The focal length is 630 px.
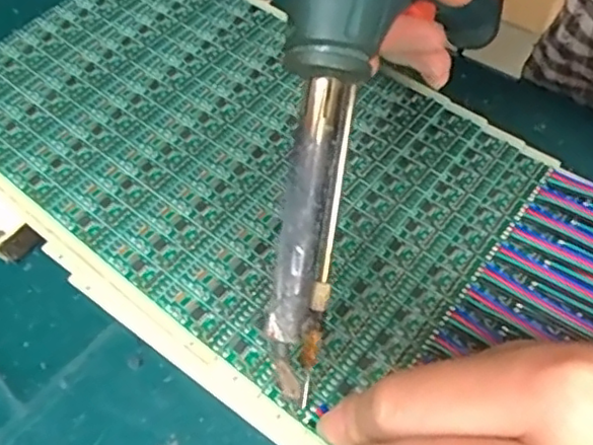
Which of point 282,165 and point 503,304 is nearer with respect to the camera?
point 503,304

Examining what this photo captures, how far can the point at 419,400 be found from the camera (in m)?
0.162

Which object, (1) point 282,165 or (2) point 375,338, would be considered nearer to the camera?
(2) point 375,338

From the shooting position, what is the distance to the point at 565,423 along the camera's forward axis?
0.141 meters

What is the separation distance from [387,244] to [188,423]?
0.344 ft

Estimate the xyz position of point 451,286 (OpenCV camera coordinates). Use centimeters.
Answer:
(6.0, 2.5, 25.0)

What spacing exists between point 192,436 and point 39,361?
72 mm

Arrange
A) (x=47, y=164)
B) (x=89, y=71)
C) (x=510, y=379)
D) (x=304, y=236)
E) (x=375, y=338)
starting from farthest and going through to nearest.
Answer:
(x=89, y=71) → (x=47, y=164) → (x=375, y=338) → (x=304, y=236) → (x=510, y=379)

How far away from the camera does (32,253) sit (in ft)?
0.920

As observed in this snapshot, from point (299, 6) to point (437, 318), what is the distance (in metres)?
0.127

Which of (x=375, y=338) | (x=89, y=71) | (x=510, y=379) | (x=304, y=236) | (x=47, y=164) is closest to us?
(x=510, y=379)

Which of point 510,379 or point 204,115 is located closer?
point 510,379

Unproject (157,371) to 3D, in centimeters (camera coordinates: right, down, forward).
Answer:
(-5.6, 6.0, 24.9)

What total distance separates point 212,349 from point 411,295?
8.0 cm

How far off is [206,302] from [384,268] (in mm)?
72

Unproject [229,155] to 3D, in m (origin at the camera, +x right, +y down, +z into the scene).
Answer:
(-0.030, -0.030, 0.277)

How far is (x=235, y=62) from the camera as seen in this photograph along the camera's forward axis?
0.308 meters

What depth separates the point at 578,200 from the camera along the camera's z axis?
27.5cm

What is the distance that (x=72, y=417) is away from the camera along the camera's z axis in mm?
239

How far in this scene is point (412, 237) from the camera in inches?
10.20

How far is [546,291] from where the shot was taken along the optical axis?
0.825 ft

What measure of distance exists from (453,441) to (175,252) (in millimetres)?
135

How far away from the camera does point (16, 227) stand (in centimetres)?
26.8
